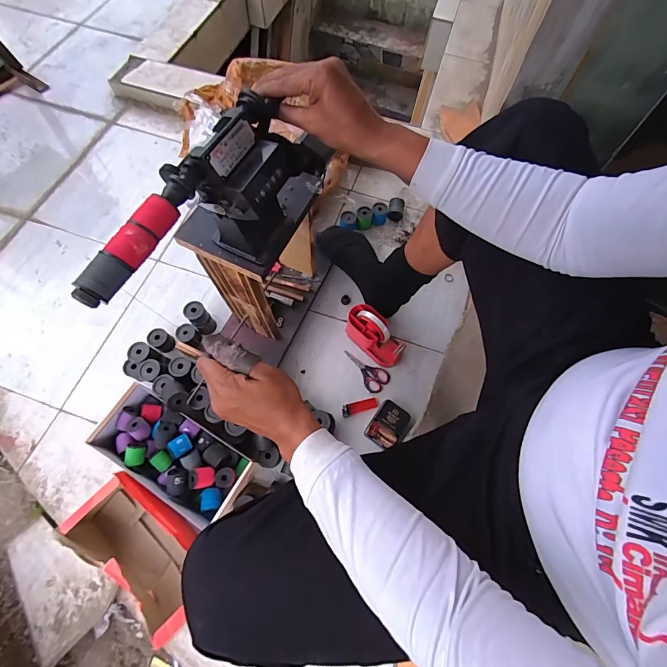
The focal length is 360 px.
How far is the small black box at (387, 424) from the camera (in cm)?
77.8
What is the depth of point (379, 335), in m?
0.791
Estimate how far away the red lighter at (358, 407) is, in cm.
80.6
